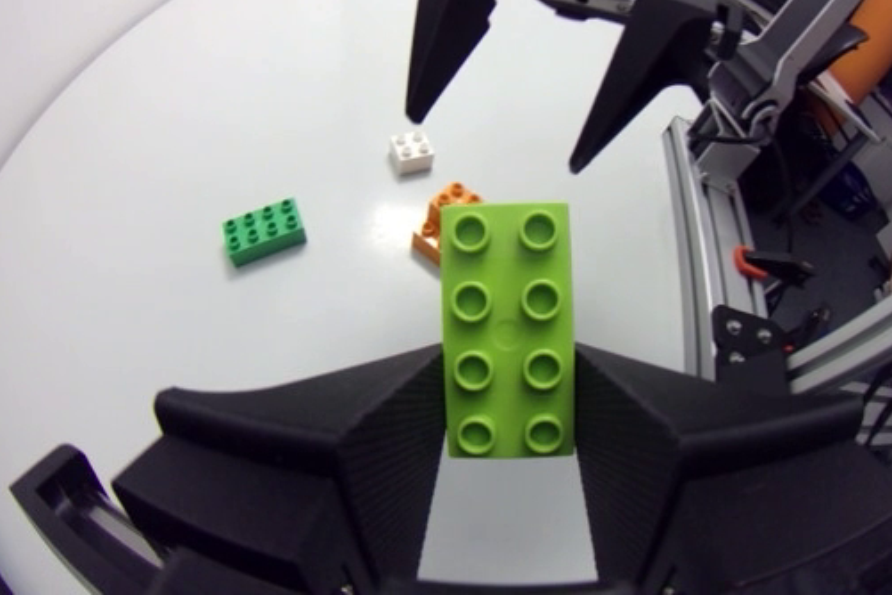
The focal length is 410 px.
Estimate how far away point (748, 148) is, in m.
0.373
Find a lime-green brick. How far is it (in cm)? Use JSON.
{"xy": [510, 326], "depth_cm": 9.6}
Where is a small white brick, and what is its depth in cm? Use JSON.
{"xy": [412, 152], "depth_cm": 33.6}
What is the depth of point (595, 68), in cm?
55.2
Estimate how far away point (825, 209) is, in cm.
195.3
